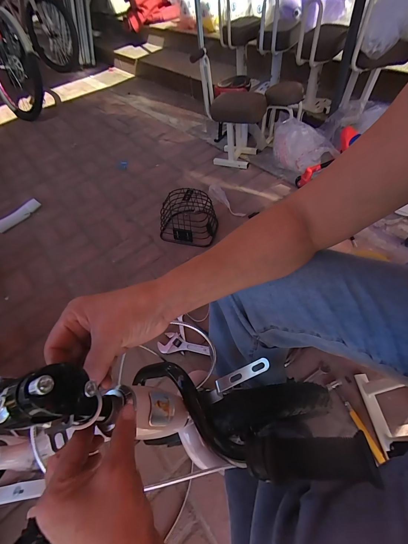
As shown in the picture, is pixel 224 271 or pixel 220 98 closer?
pixel 224 271

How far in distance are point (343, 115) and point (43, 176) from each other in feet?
5.140

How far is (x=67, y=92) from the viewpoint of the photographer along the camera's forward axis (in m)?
2.170

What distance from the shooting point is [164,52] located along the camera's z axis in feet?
6.190

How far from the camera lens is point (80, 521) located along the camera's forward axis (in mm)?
161

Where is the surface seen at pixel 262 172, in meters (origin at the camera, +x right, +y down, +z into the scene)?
(0.291, -0.498, 1.233)

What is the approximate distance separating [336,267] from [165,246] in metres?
0.786

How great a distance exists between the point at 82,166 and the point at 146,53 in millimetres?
1346

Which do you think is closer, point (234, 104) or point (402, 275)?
point (402, 275)

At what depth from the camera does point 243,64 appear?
1427mm

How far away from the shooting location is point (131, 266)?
1.010 metres

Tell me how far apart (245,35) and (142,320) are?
155.8 centimetres

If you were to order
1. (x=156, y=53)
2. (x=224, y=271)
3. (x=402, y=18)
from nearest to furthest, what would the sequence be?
(x=224, y=271)
(x=402, y=18)
(x=156, y=53)

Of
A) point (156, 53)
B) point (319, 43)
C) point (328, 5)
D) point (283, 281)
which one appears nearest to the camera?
point (283, 281)

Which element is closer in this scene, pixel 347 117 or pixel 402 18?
pixel 402 18

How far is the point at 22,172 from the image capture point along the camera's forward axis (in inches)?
56.12

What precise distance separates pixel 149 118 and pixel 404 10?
4.555ft

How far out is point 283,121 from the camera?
1.125m

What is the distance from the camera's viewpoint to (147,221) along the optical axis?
1147 mm

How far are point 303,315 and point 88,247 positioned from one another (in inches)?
37.04

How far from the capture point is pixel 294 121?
44.61 inches

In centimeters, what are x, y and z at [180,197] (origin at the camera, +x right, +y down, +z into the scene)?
(-9.7, -31.2, 103.0)

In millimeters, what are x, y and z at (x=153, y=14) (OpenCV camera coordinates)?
(-376, -1929, 1839)
